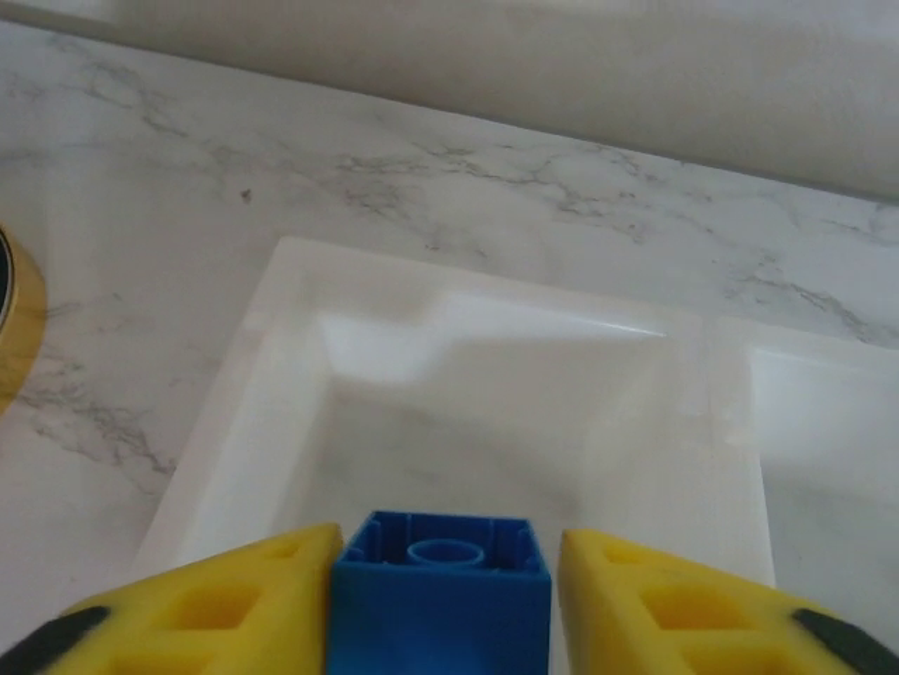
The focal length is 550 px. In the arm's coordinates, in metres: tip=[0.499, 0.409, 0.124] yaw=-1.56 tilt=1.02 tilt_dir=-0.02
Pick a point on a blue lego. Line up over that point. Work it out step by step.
Blue lego: at (440, 598)
Where the gripper would land: (451, 562)
Gap right in the picture ≈ -0.002 m
Gap up in the picture ≈ -0.009 m
Picture right, in the arm's axes = (cos(yaw), sin(yaw)) = (cos(-1.56), sin(-1.56)) = (0.011, -1.000)
Picture up, in the arm's axes = (-sin(yaw), cos(yaw)) = (1.000, 0.011)
Move = gap right · picture right + gap up · picture up = -0.002 · (0.011, -1.000) + (-0.009) · (1.000, 0.011) = (-0.009, 0.002) m
Goal = tip + move = (0.499, 0.409) + (-0.009, 0.002) = (0.490, 0.411) m
Length of the move = √((-0.009)² + 0.002²) = 0.009 m
Lined up before the move (within 0.02 m)? 0.009 < 0.02, so yes
